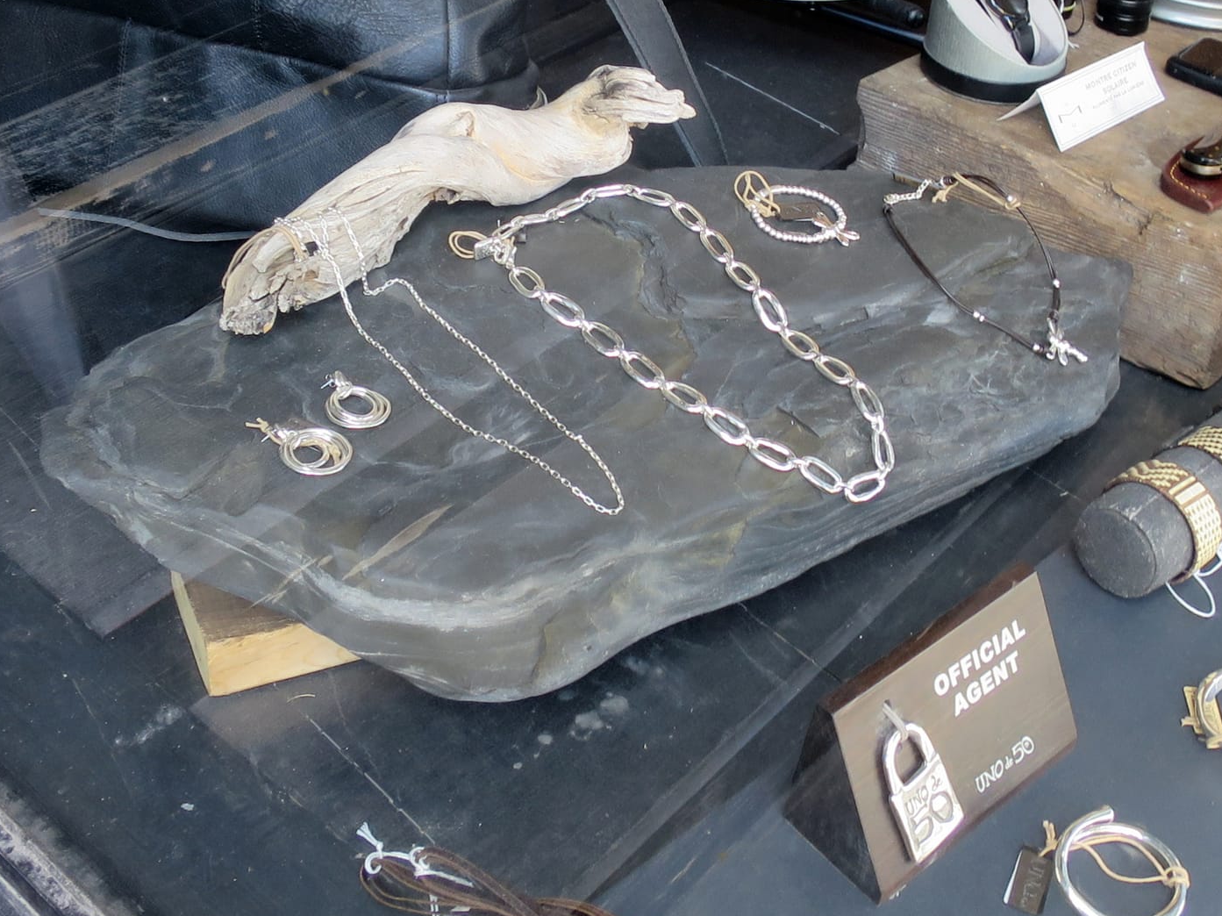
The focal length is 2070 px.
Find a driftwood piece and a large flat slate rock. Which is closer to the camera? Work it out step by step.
Driftwood piece: at (439, 176), depth: about 110.3 cm
Large flat slate rock: at (500, 520), depth: about 97.6 cm
Comparison: 97.6 < 110.3
Closer: large flat slate rock
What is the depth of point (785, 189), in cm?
117.8
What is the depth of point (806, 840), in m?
0.92
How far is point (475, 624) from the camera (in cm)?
94.8
